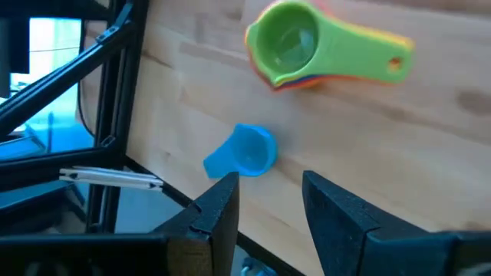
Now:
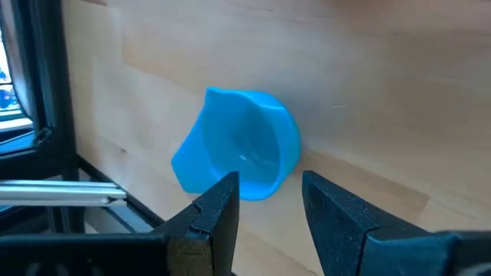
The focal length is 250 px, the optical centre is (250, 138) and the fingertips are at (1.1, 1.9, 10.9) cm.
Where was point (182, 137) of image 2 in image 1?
[212, 146]
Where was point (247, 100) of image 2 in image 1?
[256, 129]
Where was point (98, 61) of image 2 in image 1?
[159, 98]
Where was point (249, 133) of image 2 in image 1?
[255, 144]
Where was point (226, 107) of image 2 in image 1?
[246, 131]
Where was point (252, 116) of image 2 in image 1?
[256, 138]
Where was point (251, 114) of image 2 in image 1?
[256, 138]
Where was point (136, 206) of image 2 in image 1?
[169, 191]
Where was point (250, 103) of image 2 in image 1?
[257, 131]
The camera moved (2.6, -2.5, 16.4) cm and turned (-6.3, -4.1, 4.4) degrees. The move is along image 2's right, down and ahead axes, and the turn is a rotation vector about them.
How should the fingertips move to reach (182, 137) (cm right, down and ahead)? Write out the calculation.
In image 1: (212, 146)
Lens distortion: small
With the camera's turn undone = (212, 146) rotated by (6.3, 4.1, -4.4) degrees = (230, 121)
Parallax in x = 230 - 182 = 48 px
Pixels from centre = 230 - 250 = -20 px
Depth = (focal length * move right - pixels from centre * move ahead) / parallax = (250 * 2.6 - (-20) * 16.4) / 48 = (650 - (-328)) / 48 = 978 / 48 = 20.4 cm
Right of the camera = (x - centre x) * depth / focal length = (182 - 250) * 20.4 / 250 = -5.5 cm
Down from the camera = (y - centre y) * depth / focal length = (137 - 138) * 20.4 / 250 = -0.1 cm
Offset = (right, down, depth) - fingertips = (-5.5, -0.1, 20.4) - (1.1, 1.9, 10.9) = (-6.6, -2.0, 9.5) cm
Would closing now pinch that exact spot? no
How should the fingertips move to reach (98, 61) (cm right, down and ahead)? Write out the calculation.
In image 1: (159, 98)
Lens distortion: small
With the camera's turn undone = (159, 98) rotated by (6.3, 4.1, -4.4) degrees = (173, 77)
Parallax in x = 173 - 98 = 75 px
Pixels from centre = 173 - 250 = -77 px
Depth = (focal length * move right - pixels from centre * move ahead) / parallax = (250 * 2.6 - (-77) * 16.4) / 75 = (650 - (-1262.8)) / 75 = 1912.8 / 75 = 25.5 cm
Right of the camera: about -15.7 cm
Down from the camera: about -8.0 cm
Offset = (right, down, depth) - fingertips = (-15.7, -8.0, 25.5) - (1.1, 1.9, 10.9) = (-16.8, -9.9, 14.6) cm
Would closing now pinch that exact spot? no
